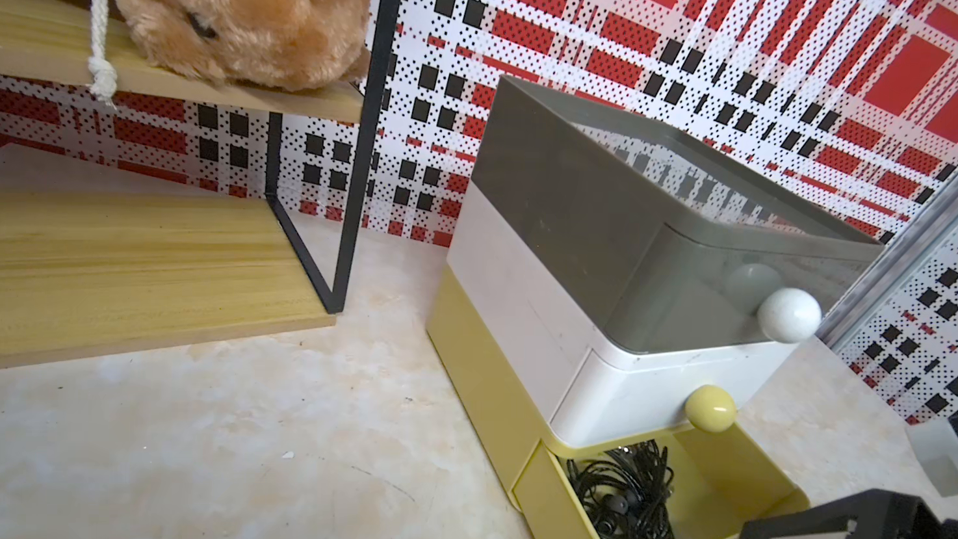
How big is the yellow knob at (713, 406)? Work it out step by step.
Real size ≈ 2.9 cm
Opposite edges: (694, 426), (728, 392)
Apparent size = √((728 − 694)² + (426 − 392)²) = 48 px
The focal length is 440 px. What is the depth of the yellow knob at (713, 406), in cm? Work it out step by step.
Depth = focal length × real size ÷ apparent size = 440 × 2.9 ÷ 48 = 26.6 cm
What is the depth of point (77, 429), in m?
0.256
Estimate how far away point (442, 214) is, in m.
0.586
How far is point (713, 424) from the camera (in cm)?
27.5
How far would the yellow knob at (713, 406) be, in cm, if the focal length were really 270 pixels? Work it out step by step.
Depth = focal length × real size ÷ apparent size = 270 × 2.9 ÷ 48 = 16.3 cm
